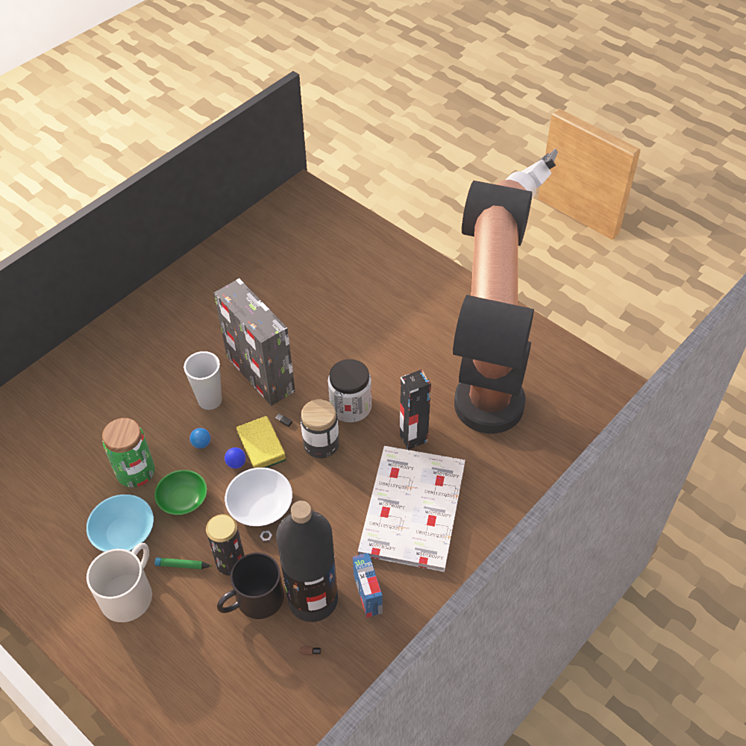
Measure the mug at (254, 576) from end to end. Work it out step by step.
True span ≈ 11.0 cm
Endpoints: (247, 616), (259, 552)
Span in pixels = √((259 − 247)² + (616 − 552)²) = 65 px
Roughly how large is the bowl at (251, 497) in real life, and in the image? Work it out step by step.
True span ≈ 12.3 cm
Endpoints: (225, 497), (292, 497)
Span in pixels = 292 − 225 = 67 px
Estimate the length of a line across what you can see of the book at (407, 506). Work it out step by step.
True span ≈ 15.7 cm
Endpoints: (370, 500), (454, 515)
Span in pixels = √((454 − 370)² + (515 − 500)²) = 85 px
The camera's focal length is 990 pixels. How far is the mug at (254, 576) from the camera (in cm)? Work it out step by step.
Depth = focal length × true span / span in pixels = 990 × 11.0 / 65 = 167.5 cm
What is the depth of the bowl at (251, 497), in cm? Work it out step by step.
Depth = focal length × true span / span in pixels = 990 × 12.3 / 67 = 181.7 cm
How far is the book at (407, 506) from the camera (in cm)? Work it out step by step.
Depth = focal length × true span / span in pixels = 990 × 15.7 / 85 = 182.9 cm
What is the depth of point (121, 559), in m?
1.73
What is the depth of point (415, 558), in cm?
177.0
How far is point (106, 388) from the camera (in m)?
2.03
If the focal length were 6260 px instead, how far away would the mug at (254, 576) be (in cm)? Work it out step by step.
Depth = focal length × true span / span in pixels = 6260 × 11.0 / 65 = 1059.4 cm
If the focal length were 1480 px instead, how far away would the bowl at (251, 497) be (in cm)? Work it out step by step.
Depth = focal length × true span / span in pixels = 1480 × 12.3 / 67 = 271.7 cm
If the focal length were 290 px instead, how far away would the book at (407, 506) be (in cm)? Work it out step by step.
Depth = focal length × true span / span in pixels = 290 × 15.7 / 85 = 53.6 cm
